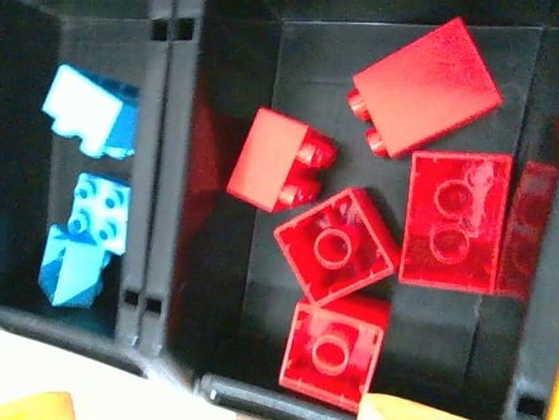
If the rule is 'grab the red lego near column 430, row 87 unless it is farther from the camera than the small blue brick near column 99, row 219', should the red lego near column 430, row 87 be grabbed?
Yes.
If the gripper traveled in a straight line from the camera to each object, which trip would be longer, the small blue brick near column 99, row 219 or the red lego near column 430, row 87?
The small blue brick.
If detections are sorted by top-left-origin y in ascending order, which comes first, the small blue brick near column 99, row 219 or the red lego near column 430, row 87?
The red lego.
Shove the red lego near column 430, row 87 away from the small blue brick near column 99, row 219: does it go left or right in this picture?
Right.
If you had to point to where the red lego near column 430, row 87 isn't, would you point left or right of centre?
Left.
